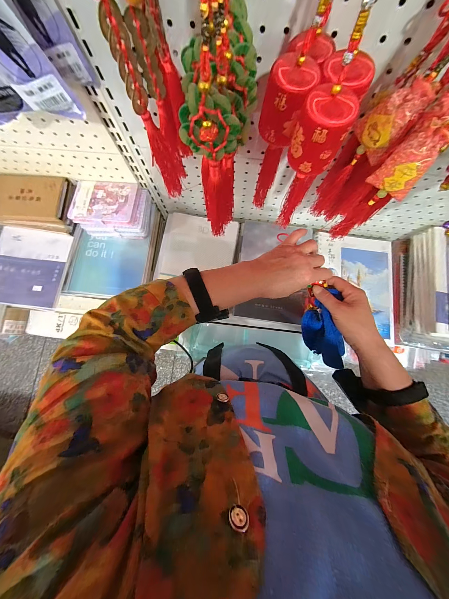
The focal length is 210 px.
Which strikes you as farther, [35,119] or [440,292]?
[440,292]

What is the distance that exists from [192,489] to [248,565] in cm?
5.4

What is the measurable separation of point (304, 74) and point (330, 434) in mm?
360

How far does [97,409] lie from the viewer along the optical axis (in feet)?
0.59

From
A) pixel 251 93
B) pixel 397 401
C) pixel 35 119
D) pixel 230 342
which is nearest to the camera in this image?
pixel 251 93

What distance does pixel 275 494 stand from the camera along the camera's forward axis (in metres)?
0.18

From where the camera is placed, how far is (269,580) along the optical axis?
0.433 ft

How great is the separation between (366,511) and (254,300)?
393 mm

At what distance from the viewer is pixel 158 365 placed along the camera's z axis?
4.161 feet

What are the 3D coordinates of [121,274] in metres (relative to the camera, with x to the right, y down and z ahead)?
(-0.259, -0.064, 0.533)

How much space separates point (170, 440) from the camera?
0.19 metres

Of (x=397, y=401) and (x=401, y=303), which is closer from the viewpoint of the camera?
(x=397, y=401)

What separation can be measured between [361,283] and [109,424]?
0.61 meters

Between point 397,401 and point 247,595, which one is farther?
point 397,401

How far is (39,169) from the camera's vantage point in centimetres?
47.2

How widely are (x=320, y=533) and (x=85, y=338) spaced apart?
0.26m

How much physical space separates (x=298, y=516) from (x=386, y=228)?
2.109ft

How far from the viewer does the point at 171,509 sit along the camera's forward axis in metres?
0.15

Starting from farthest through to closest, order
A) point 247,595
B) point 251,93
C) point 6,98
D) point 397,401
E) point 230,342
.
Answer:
point 230,342
point 397,401
point 6,98
point 251,93
point 247,595

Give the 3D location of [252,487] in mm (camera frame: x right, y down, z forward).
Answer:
(23, 152, 172)

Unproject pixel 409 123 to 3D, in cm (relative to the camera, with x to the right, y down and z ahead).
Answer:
(18.6, -17.7, 21.4)

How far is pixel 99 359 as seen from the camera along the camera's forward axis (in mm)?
203

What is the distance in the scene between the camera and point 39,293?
50.2 centimetres
